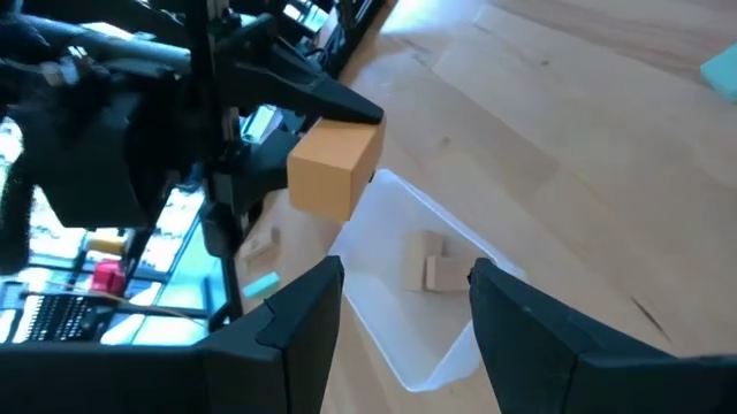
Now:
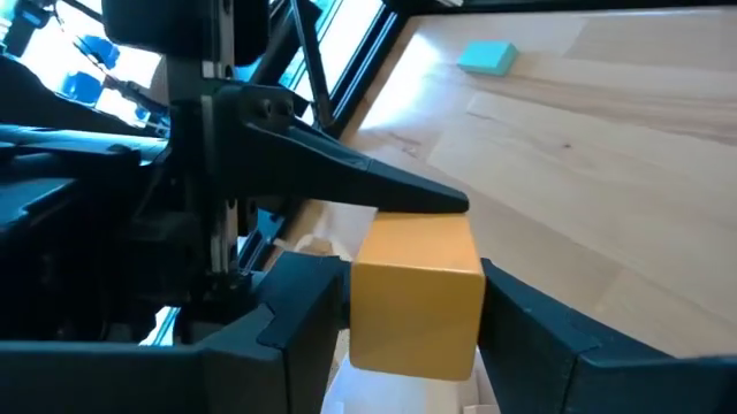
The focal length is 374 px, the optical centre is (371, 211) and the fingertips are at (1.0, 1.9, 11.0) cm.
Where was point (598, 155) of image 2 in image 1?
[567, 72]
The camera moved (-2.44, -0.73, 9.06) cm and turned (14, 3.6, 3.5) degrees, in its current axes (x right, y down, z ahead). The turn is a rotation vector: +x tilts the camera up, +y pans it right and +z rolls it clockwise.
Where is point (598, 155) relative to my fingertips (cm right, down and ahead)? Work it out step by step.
Same point in image 1: (567, 72)
Lens distortion: small
Without the rotation = (567, 72) rotated by (-14, -3.6, -3.5) degrees = (522, 162)
Parallax in x = 522 − 598 = -76 px
Pixels from centre = 522 − 371 = 151 px
Depth = (focal length × move right − pixels from centre × move ahead) / parallax = (374 × (-2.44) − 151 × 9.06) / (-76) = (-912.56 − 1368.06) / (-76) = -2280.62 / (-76) = 30.0 cm
Right of the camera ≈ 18.4 cm
Down from the camera ≈ -4.5 cm
Offset = (right, down, depth) − fingertips = (18.4, -4.5, 30.0) − (1.0, 1.9, 11.0) = (17.4, -6.4, 19.0) cm
If I closed now, would that point be between the fingertips? no
